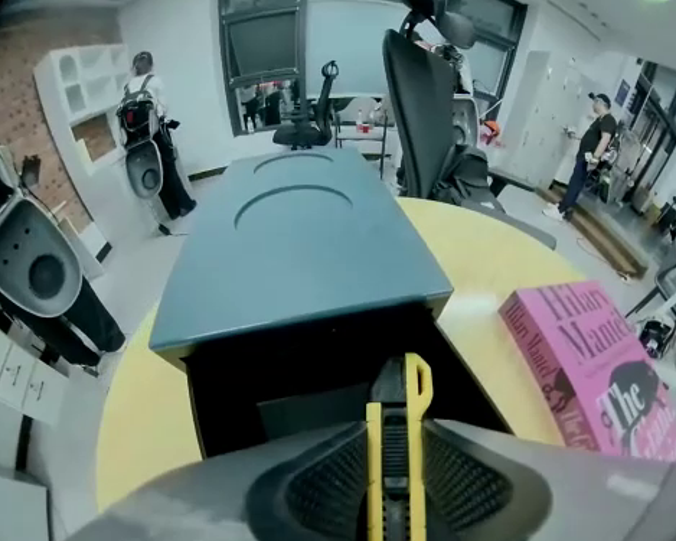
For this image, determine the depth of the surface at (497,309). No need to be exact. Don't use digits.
one hundred seventy-six millimetres

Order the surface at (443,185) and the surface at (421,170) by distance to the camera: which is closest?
the surface at (421,170)

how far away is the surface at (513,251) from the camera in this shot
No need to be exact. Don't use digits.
two hundred thirty-eight millimetres

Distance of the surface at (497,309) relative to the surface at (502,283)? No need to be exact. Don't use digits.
forty-two millimetres

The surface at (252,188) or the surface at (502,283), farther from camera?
the surface at (502,283)

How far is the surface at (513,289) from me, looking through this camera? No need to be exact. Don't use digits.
one hundred ninety-two millimetres

